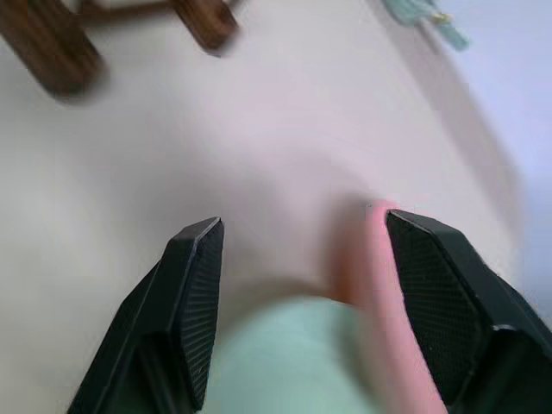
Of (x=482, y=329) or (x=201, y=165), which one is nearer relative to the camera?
(x=482, y=329)

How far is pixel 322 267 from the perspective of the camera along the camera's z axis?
219 mm

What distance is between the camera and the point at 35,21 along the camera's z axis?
0.468 feet

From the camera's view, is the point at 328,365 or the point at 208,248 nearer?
the point at 208,248

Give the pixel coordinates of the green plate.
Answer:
(285, 363)

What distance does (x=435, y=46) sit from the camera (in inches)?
20.75

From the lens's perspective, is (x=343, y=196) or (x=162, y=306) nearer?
(x=162, y=306)

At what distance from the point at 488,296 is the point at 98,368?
6.9 cm

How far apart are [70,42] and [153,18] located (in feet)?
0.233

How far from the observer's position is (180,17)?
21.8 cm

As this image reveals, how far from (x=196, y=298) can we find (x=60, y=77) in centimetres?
13.4

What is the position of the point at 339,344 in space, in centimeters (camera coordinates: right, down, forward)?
(4.0, 8.2, 20.2)

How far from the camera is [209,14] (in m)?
0.212

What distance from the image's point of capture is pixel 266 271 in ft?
0.633

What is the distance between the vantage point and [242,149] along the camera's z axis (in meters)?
0.213

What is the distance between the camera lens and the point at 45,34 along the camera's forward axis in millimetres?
144

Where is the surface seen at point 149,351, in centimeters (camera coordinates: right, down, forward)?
(-2.1, 2.5, 5.9)

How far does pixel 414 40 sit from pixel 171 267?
55.1 cm
